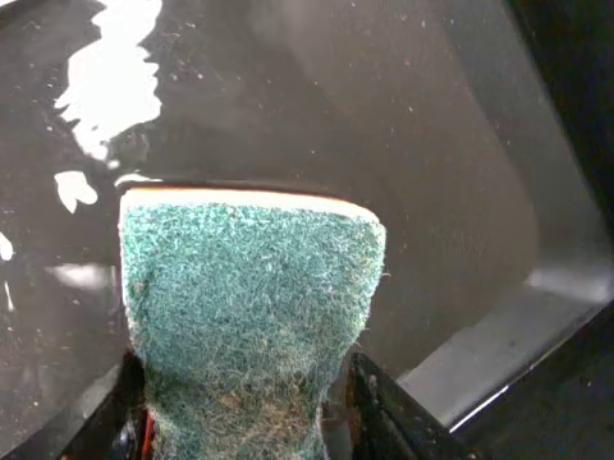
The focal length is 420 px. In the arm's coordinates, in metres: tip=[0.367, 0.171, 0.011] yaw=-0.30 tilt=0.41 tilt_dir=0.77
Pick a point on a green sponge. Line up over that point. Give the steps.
Green sponge: pixel (247, 294)
Where the gripper would land: (242, 378)
Error right in the picture ≈ 0.001 m
Error up in the picture ≈ 0.021 m
Picture right, in the arm's axes = (cos(yaw), sin(yaw)) = (cos(-0.30), sin(-0.30)) = (0.955, -0.296)
Picture up, in the arm's axes = (-sin(yaw), cos(yaw)) = (0.296, 0.955)
Move = error right · picture right + error up · picture up = 0.001 · (0.955, -0.296) + 0.021 · (0.296, 0.955) = (0.007, 0.020) m
New position = tip + move = (0.367, 0.171) + (0.007, 0.020) = (0.374, 0.191) m
Distance to move = √(0.007² + 0.020²) = 0.021 m
Lined up before moving (within 0.02 m)? 0.021 ≥ 0.02, so no
